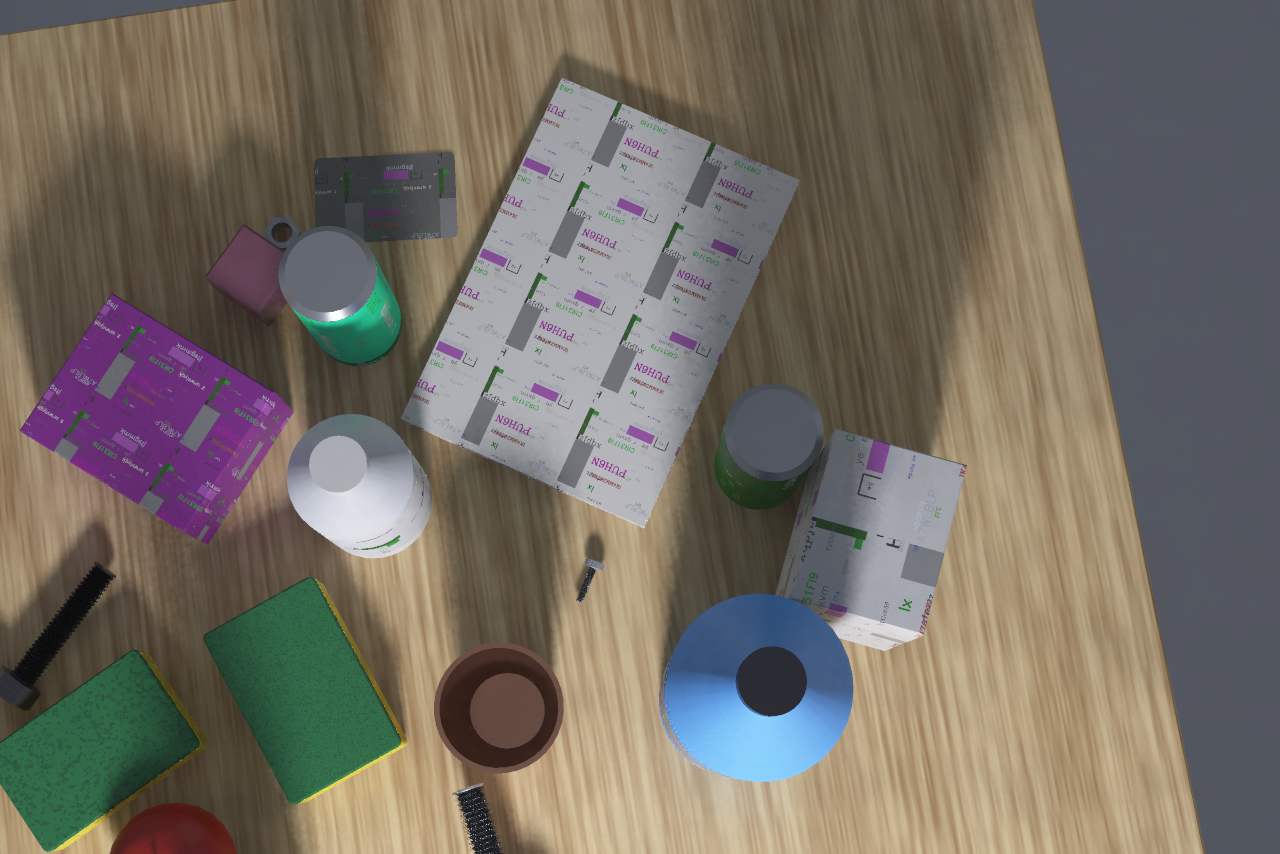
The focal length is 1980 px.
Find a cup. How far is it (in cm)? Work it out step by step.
Pixel: (498, 707)
Endpoints: (499, 643), (499, 772)
Apparent size = 772 - 643 = 129 px
Real size: about 7.0 cm
Distance from the camera = focal length * real size / apparent size = 1980 * 7.0 / 129 = 107.4 cm
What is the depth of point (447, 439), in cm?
118.6
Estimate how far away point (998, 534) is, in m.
1.180
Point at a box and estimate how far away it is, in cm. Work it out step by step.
Pixel: (158, 419)
Endpoints: (66, 361), (251, 476)
Apparent size = sqrt((251 - 66)^2 + (476 - 361)^2) = 218 px
Real size: about 12.3 cm
Distance from the camera = focal length * real size / apparent size = 1980 * 12.3 / 218 = 111.7 cm
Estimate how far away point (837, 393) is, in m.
1.193
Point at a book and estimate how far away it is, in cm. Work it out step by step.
Pixel: (601, 302)
Endpoints: (522, 473), (677, 127)
Apparent size = sqrt((677 - 522)^2 + (473 - 127)^2) = 379 px
Real size: about 23.2 cm
Distance from the camera = focal length * real size / apparent size = 1980 * 23.2 / 379 = 121.2 cm
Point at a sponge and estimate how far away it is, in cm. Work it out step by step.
Pixel: (97, 750)
Endpoints: (15, 806), (176, 694)
Apparent size = sqrt((176 - 15)^2 + (806 - 694)^2) = 196 px
Real size: about 10.8 cm
Distance from the camera = focal length * real size / apparent size = 1980 * 10.8 / 196 = 109.1 cm
